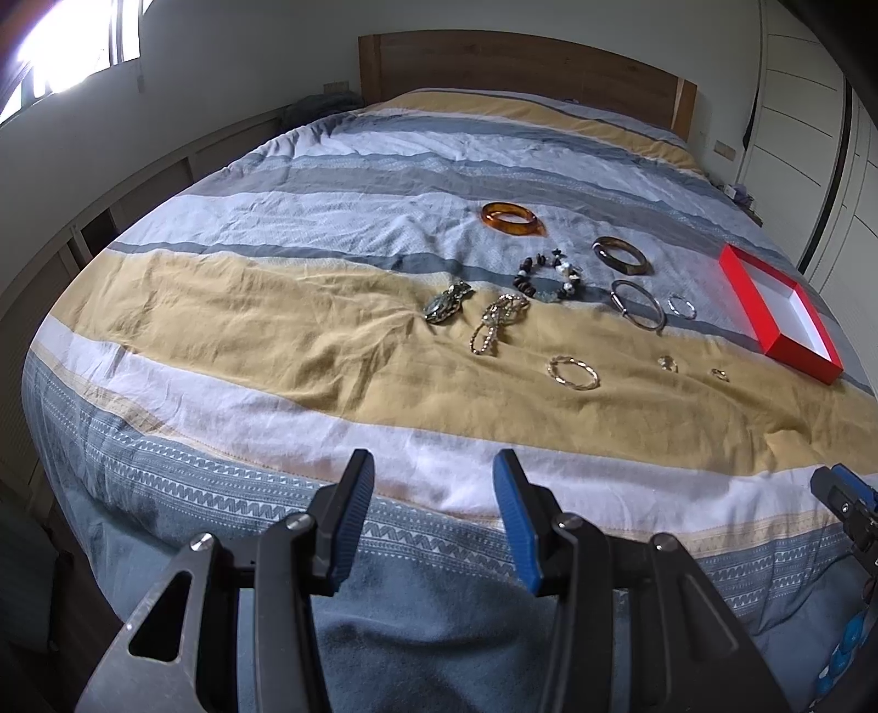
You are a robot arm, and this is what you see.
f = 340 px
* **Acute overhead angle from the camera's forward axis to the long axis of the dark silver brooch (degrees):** 38°
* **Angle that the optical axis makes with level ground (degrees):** 48°
